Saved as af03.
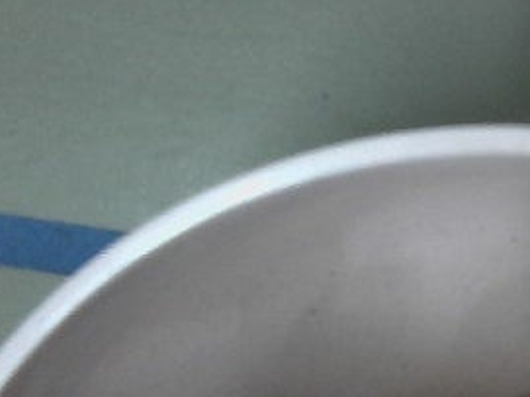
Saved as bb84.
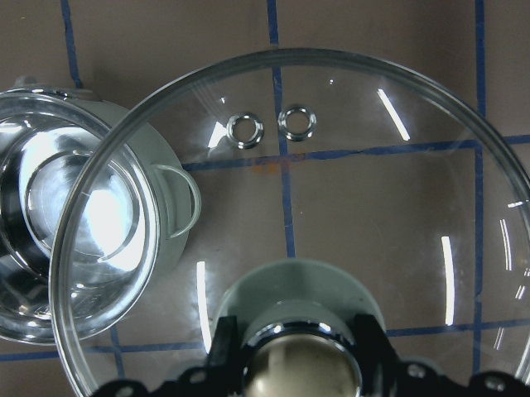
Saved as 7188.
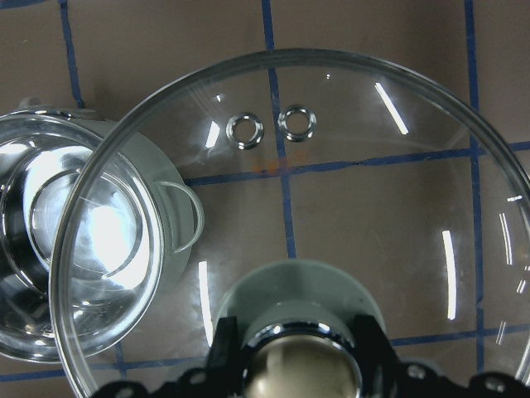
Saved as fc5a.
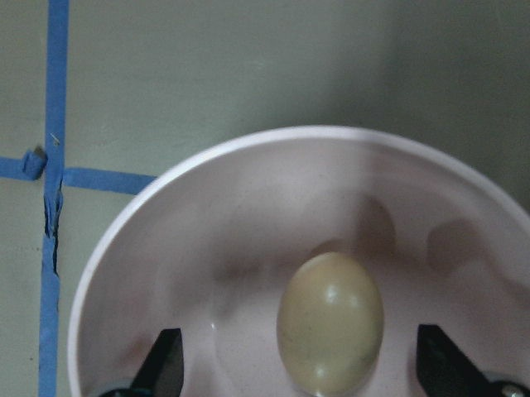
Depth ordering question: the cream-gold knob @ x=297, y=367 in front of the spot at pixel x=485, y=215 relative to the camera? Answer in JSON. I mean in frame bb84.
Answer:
{"estimate": true}
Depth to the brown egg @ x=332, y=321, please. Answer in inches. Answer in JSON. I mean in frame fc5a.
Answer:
{"estimate_in": 5.7}
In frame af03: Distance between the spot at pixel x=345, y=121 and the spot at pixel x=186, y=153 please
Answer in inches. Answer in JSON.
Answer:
{"estimate_in": 1.2}
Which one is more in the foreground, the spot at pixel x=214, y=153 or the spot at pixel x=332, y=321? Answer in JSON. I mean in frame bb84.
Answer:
{"estimate": "spot at pixel x=332, y=321"}
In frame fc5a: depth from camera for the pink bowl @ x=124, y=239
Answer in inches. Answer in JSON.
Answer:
{"estimate_in": 4.7}
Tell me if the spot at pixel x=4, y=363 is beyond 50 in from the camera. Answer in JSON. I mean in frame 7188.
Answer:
{"estimate": false}
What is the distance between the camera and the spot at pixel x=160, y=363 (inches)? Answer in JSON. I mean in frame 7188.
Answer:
{"estimate_in": 20.4}
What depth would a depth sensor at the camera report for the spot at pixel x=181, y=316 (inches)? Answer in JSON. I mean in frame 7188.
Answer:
{"estimate_in": 20.1}
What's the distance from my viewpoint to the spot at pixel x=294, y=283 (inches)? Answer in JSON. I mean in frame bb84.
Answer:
{"estimate_in": 6.1}
